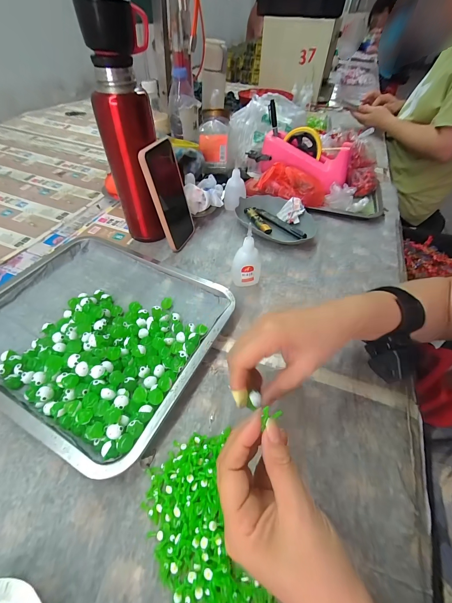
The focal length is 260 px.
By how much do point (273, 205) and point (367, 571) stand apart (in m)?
0.526

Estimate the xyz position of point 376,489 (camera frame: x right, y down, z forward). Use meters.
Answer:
(0.140, 0.175, 0.242)

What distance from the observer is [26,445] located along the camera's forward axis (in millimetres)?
257

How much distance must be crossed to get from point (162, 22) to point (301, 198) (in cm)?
50.9

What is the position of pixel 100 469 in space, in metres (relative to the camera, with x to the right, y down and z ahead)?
(-0.113, 0.150, 0.233)

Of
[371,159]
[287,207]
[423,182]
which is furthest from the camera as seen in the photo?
[423,182]

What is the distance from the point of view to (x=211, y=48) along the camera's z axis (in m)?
0.680

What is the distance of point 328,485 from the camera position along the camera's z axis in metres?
0.242

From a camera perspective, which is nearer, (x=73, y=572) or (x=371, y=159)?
(x=73, y=572)

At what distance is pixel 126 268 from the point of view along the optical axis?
1.384 feet

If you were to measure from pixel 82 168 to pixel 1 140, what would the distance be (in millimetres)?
310

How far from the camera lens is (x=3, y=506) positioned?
226 mm

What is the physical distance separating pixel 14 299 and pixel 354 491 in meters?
0.478

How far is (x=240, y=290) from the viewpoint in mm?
408

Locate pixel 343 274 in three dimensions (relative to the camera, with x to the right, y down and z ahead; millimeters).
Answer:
(194, -44, 427)

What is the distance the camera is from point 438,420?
2.911 feet

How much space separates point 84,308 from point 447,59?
1.193 meters

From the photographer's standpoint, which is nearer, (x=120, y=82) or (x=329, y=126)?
(x=120, y=82)

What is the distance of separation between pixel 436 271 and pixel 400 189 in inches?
13.18

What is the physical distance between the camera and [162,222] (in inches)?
16.46

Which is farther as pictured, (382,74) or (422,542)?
(382,74)

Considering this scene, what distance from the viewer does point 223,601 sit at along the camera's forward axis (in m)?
0.190

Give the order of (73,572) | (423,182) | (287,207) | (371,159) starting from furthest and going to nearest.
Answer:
(423,182) → (371,159) → (287,207) → (73,572)
